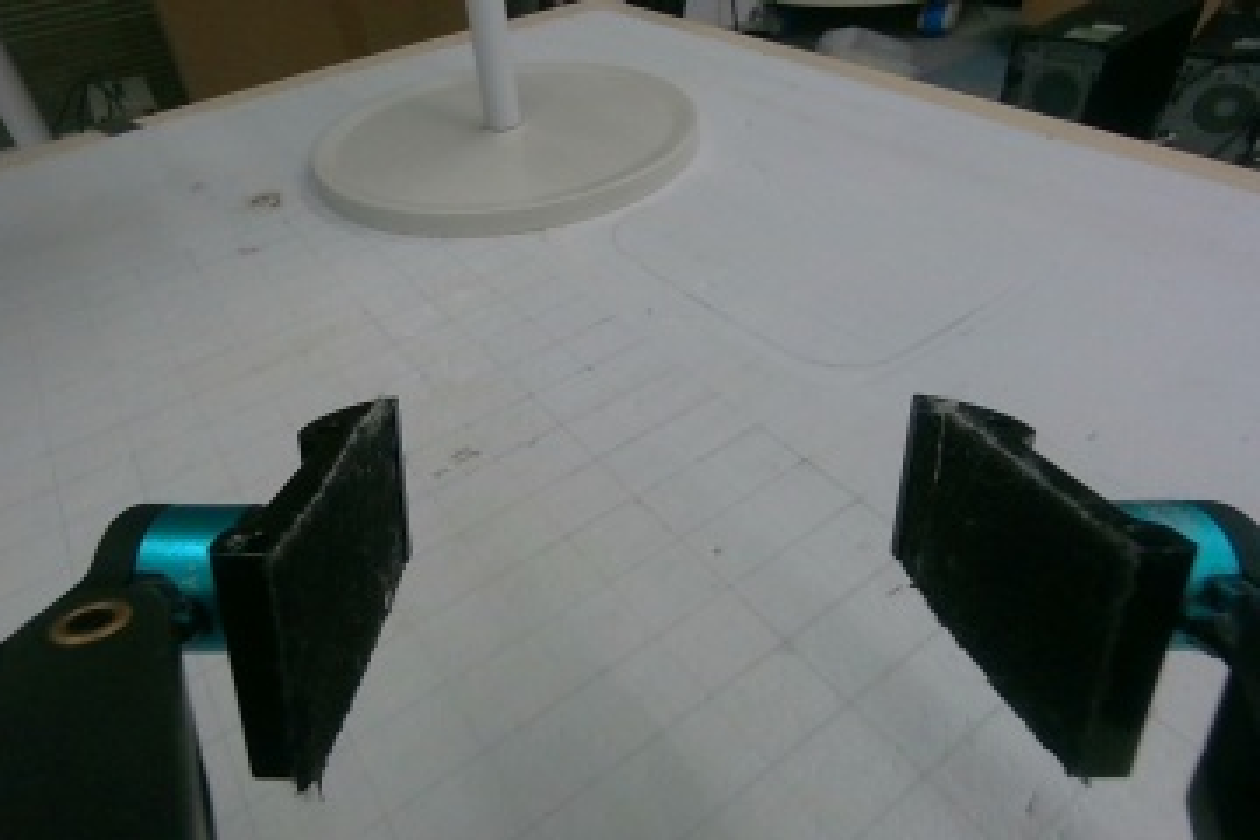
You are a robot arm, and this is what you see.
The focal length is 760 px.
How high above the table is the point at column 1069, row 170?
It's 0.0 inches up.
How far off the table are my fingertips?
I'd estimate 3.2 inches.
